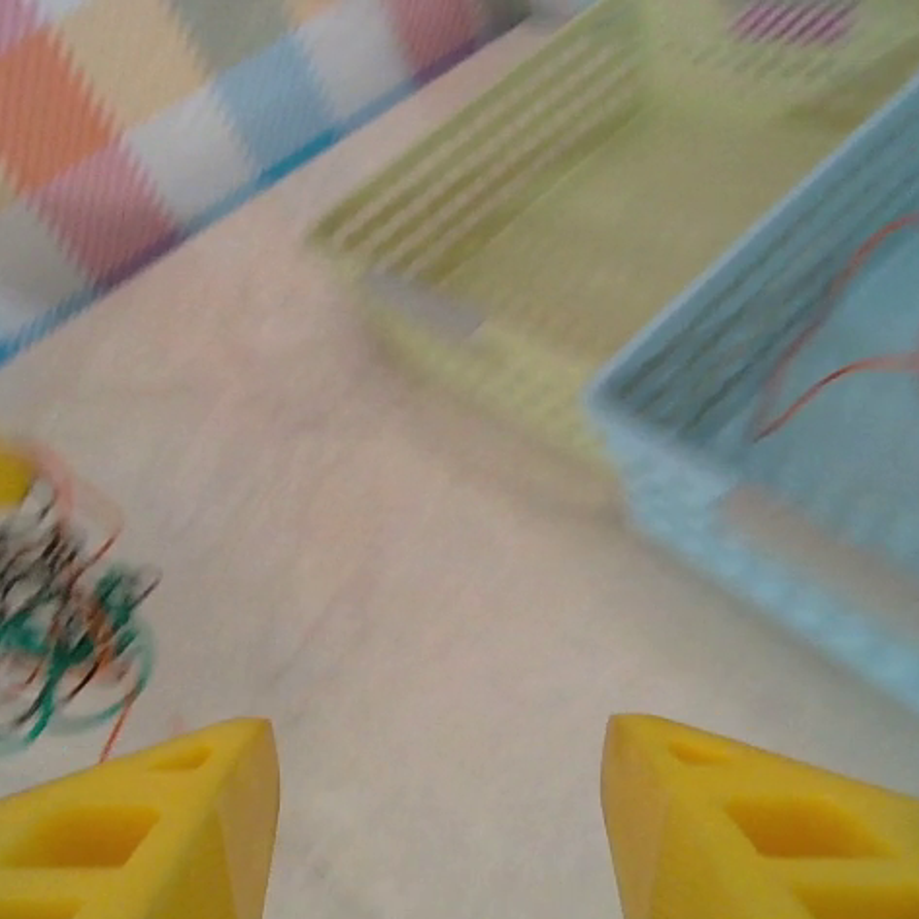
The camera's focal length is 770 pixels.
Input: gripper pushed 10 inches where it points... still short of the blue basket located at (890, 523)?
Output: no
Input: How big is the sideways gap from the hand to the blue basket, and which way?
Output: 6.8 inches right
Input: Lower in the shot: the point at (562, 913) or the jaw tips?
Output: the point at (562, 913)
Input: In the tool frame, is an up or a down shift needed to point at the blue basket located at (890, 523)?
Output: down
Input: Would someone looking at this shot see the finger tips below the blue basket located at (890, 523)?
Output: yes
